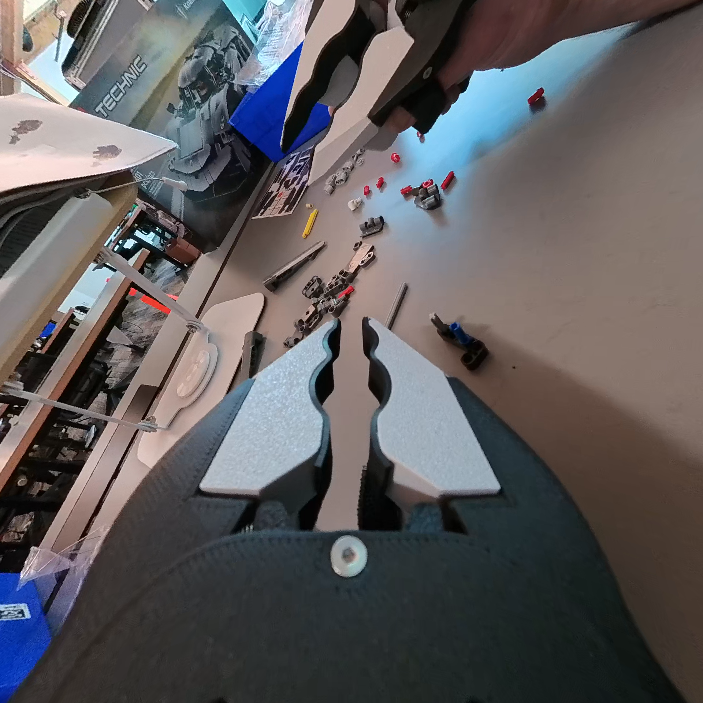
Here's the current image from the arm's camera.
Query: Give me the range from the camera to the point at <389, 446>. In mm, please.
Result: 72
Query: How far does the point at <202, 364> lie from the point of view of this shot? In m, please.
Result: 0.36
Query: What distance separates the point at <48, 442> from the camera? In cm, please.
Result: 314
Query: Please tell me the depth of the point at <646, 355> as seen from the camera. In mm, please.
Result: 119
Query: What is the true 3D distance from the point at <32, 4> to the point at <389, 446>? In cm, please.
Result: 813
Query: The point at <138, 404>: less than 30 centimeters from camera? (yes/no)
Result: No
